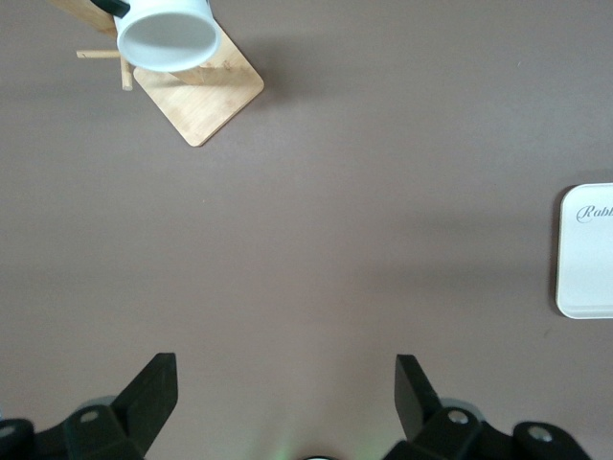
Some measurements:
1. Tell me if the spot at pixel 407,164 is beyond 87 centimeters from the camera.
no
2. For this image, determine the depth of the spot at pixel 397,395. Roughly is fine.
15 centimeters
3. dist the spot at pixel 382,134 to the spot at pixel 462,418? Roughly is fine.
54 centimeters
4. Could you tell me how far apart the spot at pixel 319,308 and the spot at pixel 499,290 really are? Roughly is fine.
31 centimeters
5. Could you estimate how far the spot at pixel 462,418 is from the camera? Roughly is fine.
10 centimeters
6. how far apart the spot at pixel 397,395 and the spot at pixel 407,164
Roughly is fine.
50 centimeters
